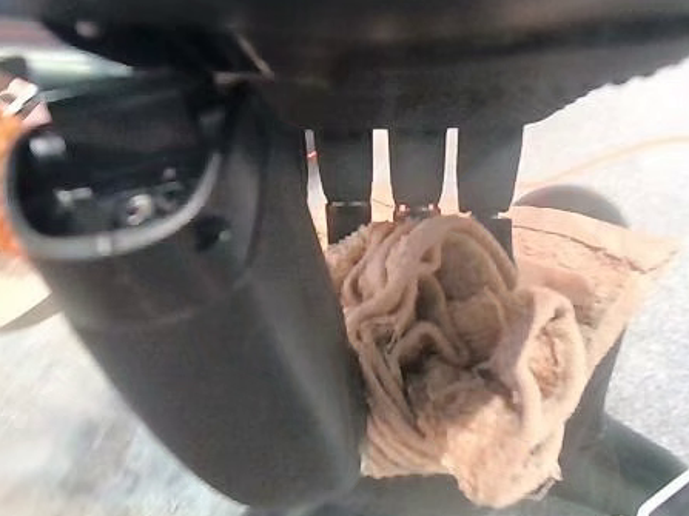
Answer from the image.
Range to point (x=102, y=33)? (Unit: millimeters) 53 mm
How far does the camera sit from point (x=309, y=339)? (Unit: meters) 0.075 m
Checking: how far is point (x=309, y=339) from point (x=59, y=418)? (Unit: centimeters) 28.1 cm
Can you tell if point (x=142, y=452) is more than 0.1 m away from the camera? yes
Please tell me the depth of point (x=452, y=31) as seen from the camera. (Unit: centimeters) 4.9 cm
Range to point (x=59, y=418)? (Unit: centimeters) 28.7 cm
